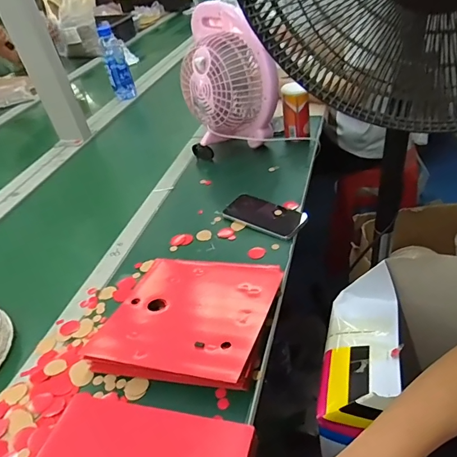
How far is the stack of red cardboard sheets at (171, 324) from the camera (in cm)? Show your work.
Edges: (84, 356), (283, 272)
Actual span ≈ 31.9 cm
Apparent span = √((283 − 84)² + (356 − 272)²) = 216 px
Focal length ≈ 400 px
Depth = focal length × actual span / apparent span = 400 × 31.9 / 216 = 59.1 cm
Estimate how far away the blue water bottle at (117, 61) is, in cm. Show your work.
Edges: (102, 22), (127, 100)
Actual span ≈ 26.7 cm
Apparent span = √((127 − 102)² + (100 − 22)²) = 82 px
Depth = focal length × actual span / apparent span = 400 × 26.7 / 82 = 130.2 cm
